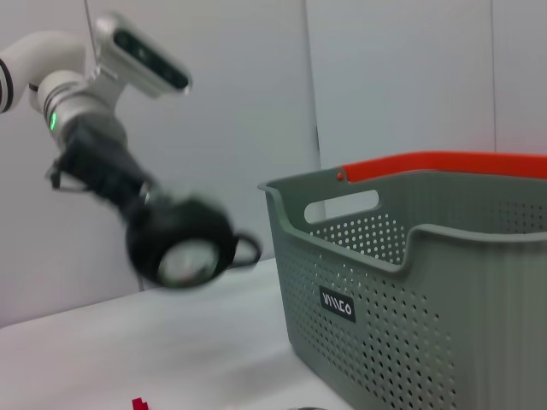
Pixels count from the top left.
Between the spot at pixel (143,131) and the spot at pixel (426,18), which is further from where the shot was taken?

The spot at pixel (143,131).

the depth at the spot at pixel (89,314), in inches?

31.8 inches.

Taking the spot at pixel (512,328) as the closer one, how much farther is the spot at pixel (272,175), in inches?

25.0 inches.

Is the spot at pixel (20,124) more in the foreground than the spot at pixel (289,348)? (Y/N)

N.

